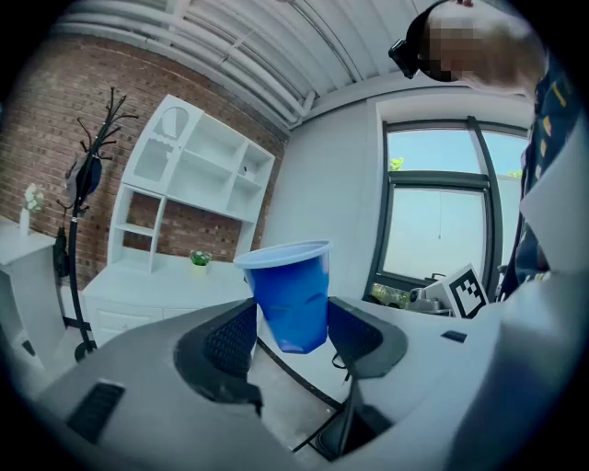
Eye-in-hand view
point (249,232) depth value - 119.7cm.
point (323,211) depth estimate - 114.4cm.
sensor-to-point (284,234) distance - 138.0cm.
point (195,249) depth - 110.1cm.
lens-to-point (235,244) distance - 137.8cm.
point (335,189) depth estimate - 110.9cm.
